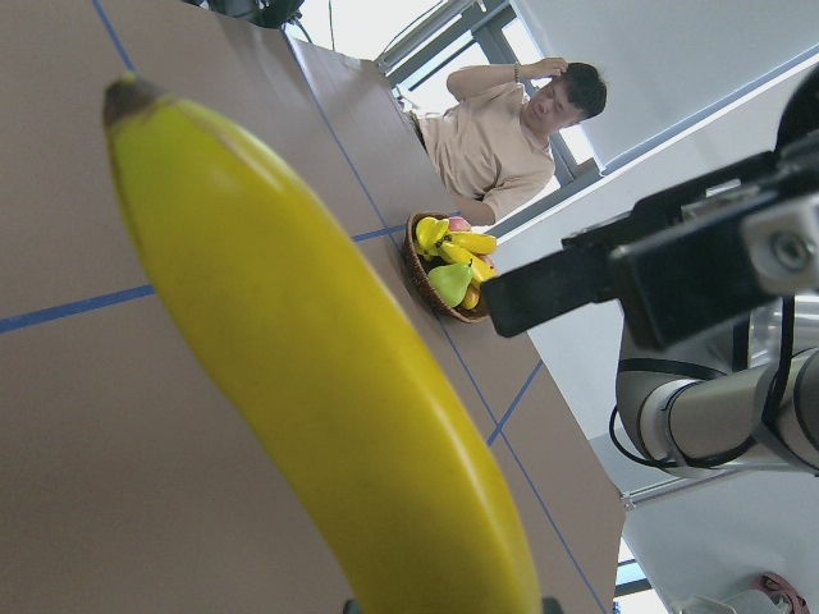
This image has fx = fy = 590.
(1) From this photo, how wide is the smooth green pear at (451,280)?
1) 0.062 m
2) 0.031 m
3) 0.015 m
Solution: 1
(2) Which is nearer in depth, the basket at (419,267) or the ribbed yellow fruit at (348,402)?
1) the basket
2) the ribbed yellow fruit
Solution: 2
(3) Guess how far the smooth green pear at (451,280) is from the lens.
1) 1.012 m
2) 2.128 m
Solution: 1
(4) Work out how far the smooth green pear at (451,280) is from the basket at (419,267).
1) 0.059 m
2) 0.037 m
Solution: 1
